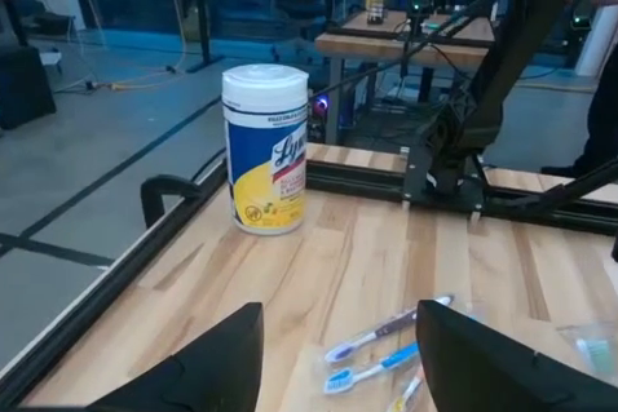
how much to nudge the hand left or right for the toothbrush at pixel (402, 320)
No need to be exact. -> It comes to 9 cm right.
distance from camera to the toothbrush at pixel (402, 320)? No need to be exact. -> Looks like 46 cm.
